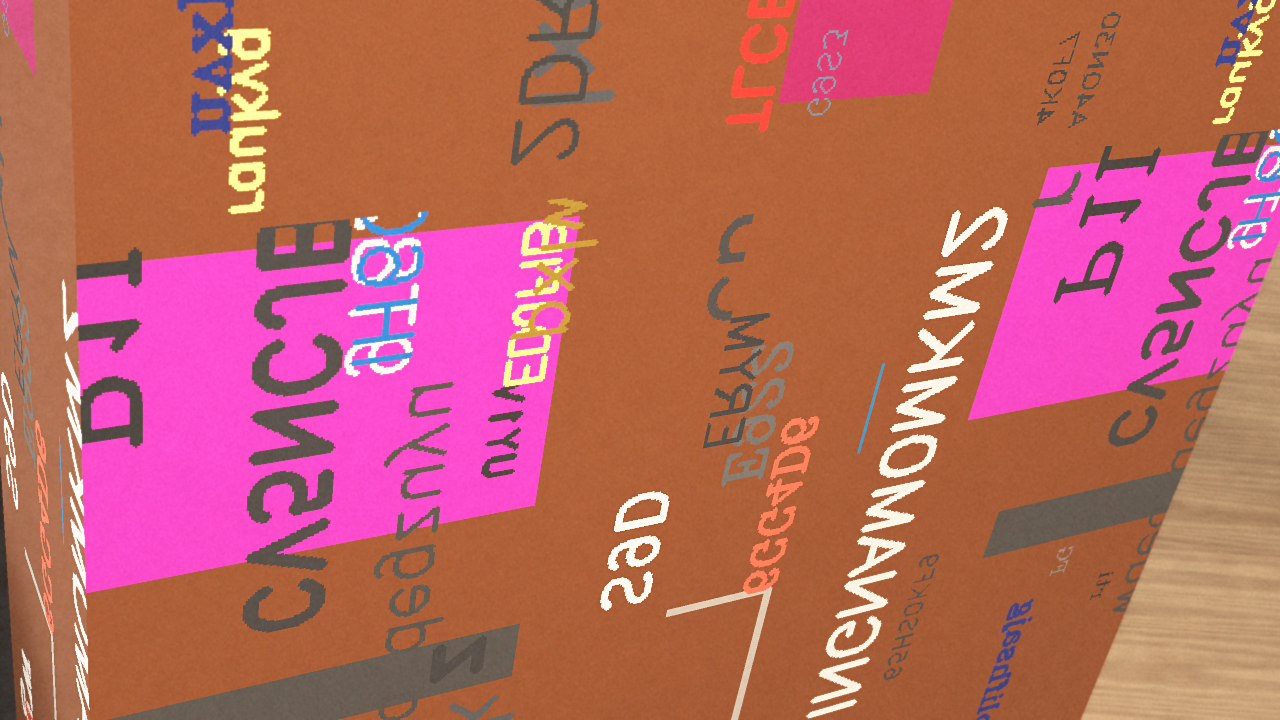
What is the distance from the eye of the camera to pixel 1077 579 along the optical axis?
27.9cm

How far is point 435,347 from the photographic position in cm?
18.4

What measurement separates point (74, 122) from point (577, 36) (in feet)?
0.17

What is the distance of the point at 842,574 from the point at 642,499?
0.149 ft

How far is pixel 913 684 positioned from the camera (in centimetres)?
27.2

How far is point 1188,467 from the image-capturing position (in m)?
1.69

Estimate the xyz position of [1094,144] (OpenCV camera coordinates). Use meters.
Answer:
(0.062, -0.029, 0.219)

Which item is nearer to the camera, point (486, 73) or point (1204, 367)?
point (486, 73)

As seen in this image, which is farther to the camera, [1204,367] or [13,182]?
[1204,367]

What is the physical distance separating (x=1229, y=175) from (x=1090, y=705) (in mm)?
1191

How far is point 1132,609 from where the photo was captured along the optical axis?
1.47 meters

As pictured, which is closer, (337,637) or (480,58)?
(480,58)

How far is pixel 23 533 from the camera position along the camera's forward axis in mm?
219

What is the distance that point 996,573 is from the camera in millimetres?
265

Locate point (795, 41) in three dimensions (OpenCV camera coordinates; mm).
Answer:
(18, -36, 185)

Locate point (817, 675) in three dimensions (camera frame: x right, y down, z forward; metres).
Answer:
(0.028, 0.050, 0.256)

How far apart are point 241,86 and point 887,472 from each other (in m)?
0.12

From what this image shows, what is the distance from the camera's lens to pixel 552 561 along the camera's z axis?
0.697 feet

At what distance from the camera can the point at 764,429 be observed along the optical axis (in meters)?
0.22

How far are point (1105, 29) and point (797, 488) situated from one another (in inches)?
2.93

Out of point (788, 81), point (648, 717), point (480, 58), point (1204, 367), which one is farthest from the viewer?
point (1204, 367)

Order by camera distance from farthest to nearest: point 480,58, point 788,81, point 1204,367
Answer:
1. point 1204,367
2. point 788,81
3. point 480,58

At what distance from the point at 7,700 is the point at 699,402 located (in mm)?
167
